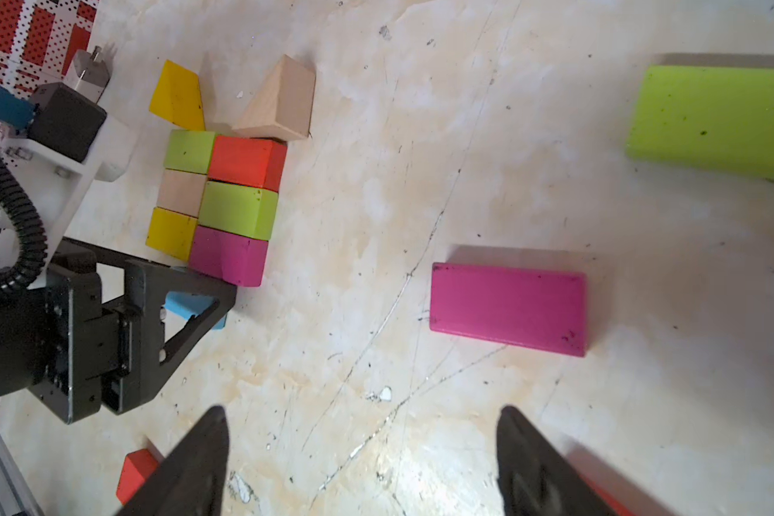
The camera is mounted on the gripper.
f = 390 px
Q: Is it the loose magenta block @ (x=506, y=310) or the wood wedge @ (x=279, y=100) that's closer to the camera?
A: Pretty sure it's the loose magenta block.
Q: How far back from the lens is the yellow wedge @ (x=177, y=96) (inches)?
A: Around 12.1 inches.
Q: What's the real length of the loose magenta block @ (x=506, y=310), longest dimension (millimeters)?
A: Roughly 59 millimeters.
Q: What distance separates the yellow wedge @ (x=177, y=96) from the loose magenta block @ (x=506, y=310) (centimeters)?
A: Close to 27.7 centimeters.
